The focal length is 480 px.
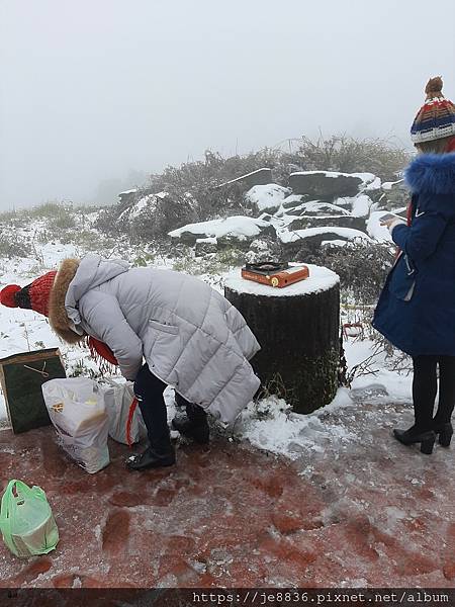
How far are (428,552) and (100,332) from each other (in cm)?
174

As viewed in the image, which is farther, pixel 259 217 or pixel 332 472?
pixel 259 217

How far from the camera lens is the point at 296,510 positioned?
2.30 meters

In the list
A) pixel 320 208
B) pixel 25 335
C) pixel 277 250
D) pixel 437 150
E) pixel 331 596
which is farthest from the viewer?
pixel 320 208

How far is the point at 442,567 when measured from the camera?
1968mm

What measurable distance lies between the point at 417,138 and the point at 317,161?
9.56 metres

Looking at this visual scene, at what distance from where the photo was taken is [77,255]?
26.9 ft

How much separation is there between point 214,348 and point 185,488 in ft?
2.45

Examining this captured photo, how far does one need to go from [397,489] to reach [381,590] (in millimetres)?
629

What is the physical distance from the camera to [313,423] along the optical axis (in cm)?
301

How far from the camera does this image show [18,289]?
244 centimetres

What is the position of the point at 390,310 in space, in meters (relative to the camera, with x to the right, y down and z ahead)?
(0.87, 0.04, 2.58)

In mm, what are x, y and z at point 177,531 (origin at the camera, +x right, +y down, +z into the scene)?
(-227, 1035, 2195)

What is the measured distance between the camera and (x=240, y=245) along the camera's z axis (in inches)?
305

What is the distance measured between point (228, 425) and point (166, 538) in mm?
937

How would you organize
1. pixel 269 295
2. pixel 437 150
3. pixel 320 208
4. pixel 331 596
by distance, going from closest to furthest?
pixel 331 596
pixel 437 150
pixel 269 295
pixel 320 208

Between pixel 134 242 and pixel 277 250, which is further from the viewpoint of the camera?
pixel 134 242

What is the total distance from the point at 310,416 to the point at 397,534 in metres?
1.02

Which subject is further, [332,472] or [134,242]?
[134,242]

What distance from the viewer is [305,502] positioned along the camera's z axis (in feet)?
7.71

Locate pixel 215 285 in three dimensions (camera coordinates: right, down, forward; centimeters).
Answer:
(-14, -22, 594)

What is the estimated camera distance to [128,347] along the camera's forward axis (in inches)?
91.5

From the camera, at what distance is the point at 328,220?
8.42 metres
